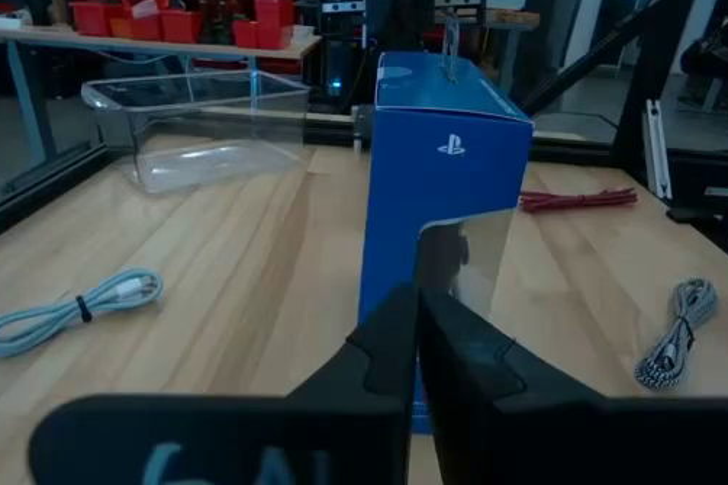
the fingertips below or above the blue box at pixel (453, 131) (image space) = Below
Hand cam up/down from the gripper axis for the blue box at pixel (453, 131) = Up
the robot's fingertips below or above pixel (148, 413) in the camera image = Above
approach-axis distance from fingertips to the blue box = 0.094 m
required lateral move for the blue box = Right
